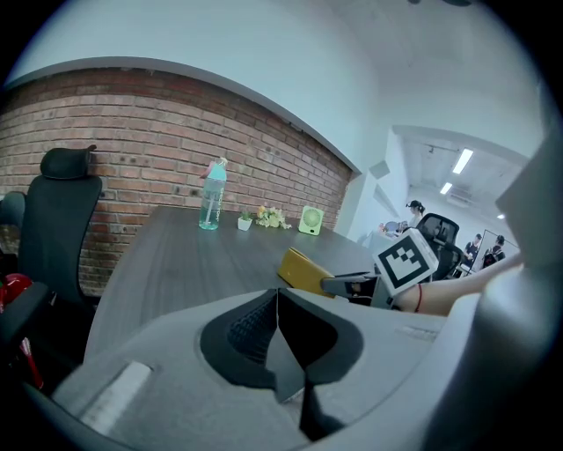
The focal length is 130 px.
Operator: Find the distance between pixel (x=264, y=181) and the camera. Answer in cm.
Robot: Roughly 87.4cm from the viewpoint.
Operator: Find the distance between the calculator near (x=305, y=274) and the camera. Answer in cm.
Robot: Roughly 28.7cm from the viewpoint.
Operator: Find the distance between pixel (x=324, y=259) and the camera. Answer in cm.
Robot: Roughly 50.7cm from the viewpoint.
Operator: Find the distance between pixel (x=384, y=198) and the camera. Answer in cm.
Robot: Roughly 236.1cm from the viewpoint.
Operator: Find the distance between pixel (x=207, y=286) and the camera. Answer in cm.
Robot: Roughly 23.2cm from the viewpoint.
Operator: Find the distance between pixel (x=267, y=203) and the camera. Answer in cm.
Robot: Roughly 95.0cm from the viewpoint.
